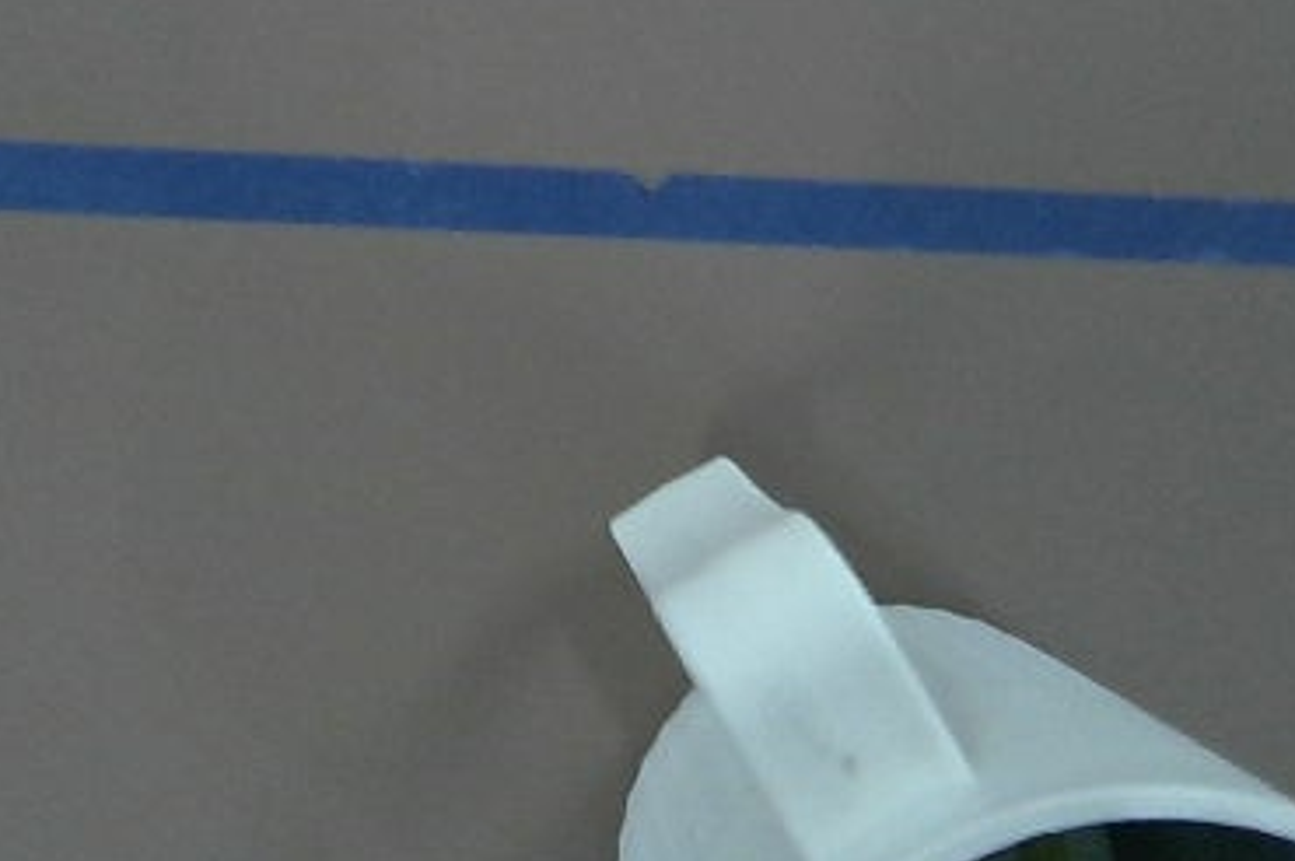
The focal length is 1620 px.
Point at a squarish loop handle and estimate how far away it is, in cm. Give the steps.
Pixel: (771, 621)
Endpoints: (709, 703), (872, 607)
Span in the image = sqrt((872 - 709)**2 + (703 - 607)**2) = 189 px
Physical span ~ 1.9 cm
Depth = focal length * physical span / span in the image = 1620 * 1.9 / 189 = 16.3 cm
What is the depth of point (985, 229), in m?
0.240
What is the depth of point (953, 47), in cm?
24.0
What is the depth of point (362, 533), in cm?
23.3
